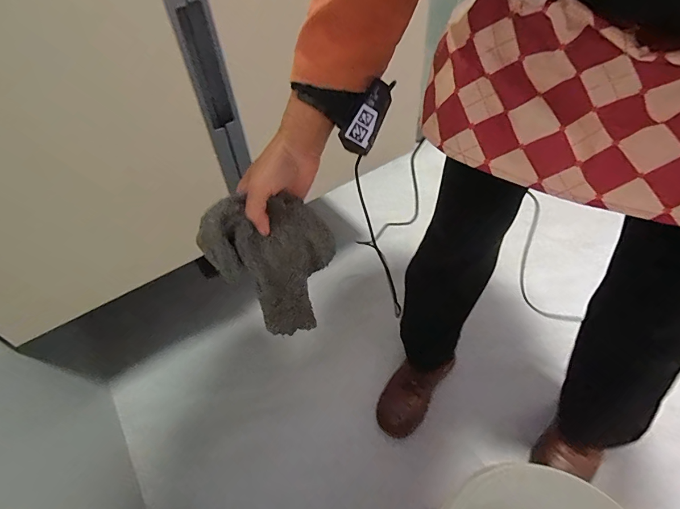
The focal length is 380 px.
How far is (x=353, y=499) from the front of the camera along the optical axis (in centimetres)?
74.8

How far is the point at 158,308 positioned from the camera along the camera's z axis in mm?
936

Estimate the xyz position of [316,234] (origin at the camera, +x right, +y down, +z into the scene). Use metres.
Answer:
(-0.027, -0.022, 0.427)

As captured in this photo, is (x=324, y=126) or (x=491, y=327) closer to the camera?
(x=324, y=126)

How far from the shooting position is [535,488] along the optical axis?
2.010 ft

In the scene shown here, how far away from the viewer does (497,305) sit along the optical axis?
0.91m

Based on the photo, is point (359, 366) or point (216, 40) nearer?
point (216, 40)

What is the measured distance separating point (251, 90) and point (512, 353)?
2.479 ft

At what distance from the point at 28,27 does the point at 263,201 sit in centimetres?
31.8

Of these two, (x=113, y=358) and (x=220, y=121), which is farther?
(x=113, y=358)

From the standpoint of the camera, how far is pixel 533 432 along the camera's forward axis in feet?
2.43

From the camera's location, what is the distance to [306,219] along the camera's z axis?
409 mm

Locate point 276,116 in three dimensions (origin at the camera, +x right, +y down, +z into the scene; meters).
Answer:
(-0.095, -0.207, 0.567)

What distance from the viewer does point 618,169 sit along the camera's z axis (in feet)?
1.29

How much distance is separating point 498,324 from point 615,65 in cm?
63.8

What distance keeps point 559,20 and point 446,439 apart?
0.74m

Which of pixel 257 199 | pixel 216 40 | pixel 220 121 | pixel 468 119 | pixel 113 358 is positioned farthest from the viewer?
pixel 113 358

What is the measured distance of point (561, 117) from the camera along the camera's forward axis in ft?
1.30

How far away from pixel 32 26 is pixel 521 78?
52.1 centimetres

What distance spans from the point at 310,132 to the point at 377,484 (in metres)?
0.71

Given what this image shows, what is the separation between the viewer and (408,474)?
0.76 meters

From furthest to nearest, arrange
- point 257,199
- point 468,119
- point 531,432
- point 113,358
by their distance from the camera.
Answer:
point 113,358 > point 531,432 > point 468,119 > point 257,199

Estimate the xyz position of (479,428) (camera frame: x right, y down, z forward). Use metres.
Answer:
(0.286, 0.359, 0.778)
